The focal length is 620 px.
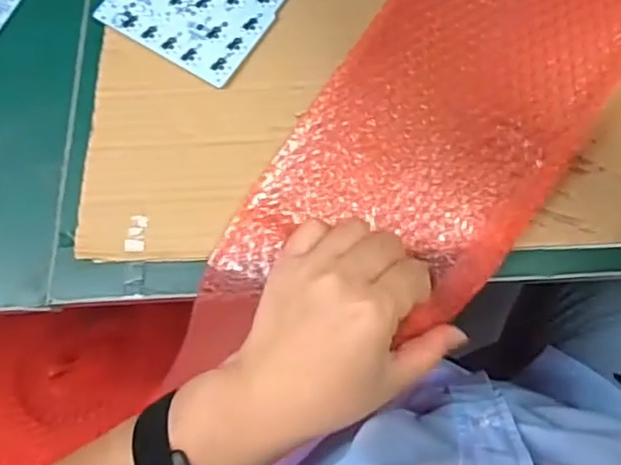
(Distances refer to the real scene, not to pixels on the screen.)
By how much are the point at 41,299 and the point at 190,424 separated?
0.487 feet

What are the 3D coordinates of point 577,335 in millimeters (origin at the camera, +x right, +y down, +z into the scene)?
(255, 94, 598)

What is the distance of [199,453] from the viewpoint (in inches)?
13.28

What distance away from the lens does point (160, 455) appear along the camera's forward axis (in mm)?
341

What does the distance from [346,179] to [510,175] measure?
0.104 m

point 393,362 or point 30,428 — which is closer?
point 393,362

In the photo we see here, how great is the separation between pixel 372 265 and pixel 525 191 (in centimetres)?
11.6

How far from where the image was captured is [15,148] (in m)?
0.448

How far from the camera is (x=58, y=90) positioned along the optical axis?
45.5cm

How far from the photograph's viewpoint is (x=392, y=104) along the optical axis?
403mm

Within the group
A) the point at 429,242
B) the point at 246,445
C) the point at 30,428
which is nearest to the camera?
the point at 246,445

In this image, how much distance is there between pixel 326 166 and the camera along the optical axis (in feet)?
1.316

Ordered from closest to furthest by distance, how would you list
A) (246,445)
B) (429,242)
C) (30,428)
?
(246,445)
(429,242)
(30,428)

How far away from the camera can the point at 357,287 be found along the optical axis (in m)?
0.326

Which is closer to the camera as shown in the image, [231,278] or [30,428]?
[231,278]

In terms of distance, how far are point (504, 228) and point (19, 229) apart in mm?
318

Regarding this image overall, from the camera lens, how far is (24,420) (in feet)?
3.055

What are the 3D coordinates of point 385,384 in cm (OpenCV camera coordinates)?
(4.1, 7.9, 34.8)

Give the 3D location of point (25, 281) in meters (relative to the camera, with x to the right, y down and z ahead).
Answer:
(-0.184, 0.029, 0.425)

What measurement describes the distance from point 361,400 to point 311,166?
145 mm

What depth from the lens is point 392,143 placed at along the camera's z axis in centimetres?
39.8

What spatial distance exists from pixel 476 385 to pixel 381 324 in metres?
0.174

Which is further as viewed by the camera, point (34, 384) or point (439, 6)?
point (34, 384)
